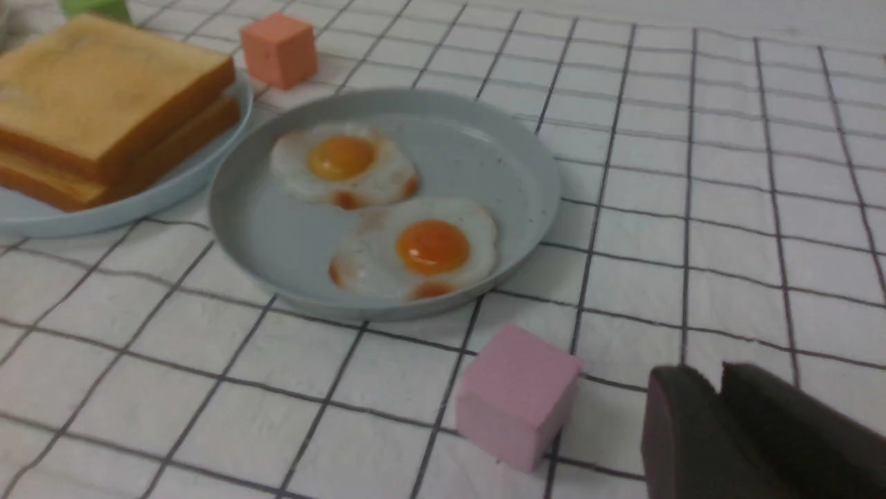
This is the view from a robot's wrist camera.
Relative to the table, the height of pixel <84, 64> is 0.045 metres.
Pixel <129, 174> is 0.015 metres above the table.
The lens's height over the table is 0.227 metres.
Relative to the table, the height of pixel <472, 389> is 0.032 metres.
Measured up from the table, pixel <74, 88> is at 0.044 metres.
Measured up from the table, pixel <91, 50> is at 0.046 metres.
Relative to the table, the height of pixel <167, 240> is 0.000 metres.
